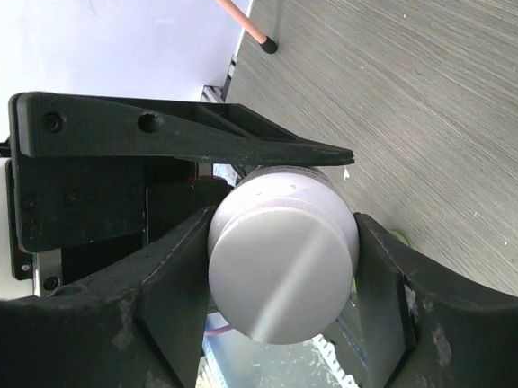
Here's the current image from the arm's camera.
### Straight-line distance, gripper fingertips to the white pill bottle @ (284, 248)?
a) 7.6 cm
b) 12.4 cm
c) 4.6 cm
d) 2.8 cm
c)

